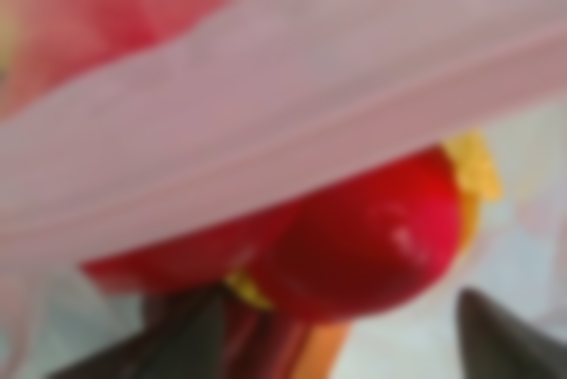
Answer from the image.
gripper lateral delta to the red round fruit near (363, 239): 6 millimetres right
